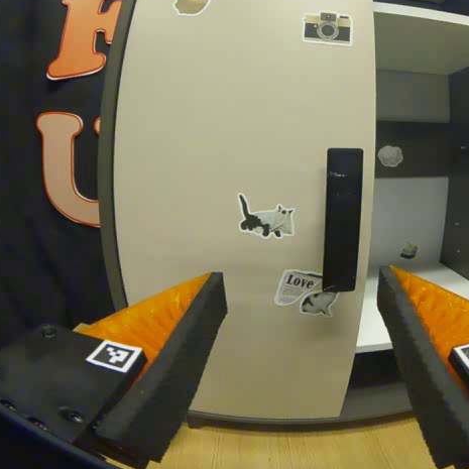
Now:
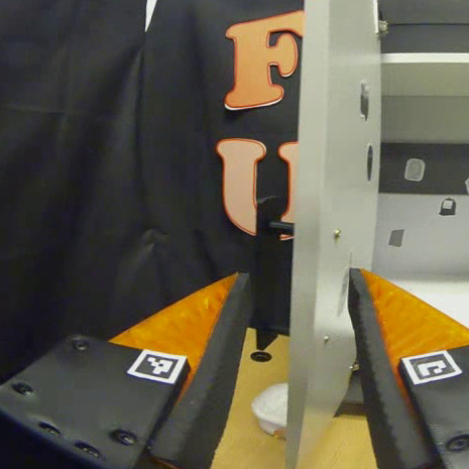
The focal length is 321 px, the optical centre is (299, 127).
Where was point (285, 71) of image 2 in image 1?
[110, 38]
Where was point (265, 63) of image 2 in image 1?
[93, 29]
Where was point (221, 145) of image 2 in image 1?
[41, 119]
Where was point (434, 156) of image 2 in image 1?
hidden
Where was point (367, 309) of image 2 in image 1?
on the gripper
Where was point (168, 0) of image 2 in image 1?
out of view
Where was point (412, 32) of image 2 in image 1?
out of view
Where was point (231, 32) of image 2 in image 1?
out of view
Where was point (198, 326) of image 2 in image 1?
on the gripper
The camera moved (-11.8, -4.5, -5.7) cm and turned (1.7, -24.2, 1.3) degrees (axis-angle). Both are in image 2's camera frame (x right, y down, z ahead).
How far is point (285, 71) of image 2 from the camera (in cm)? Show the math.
Match in image 1: (110, 38)
Lens distortion: too large to triangulate
Depth: about 86.4 cm
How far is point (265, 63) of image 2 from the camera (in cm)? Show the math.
Match in image 1: (93, 29)
Lens distortion: too large to triangulate
Depth: about 88.6 cm
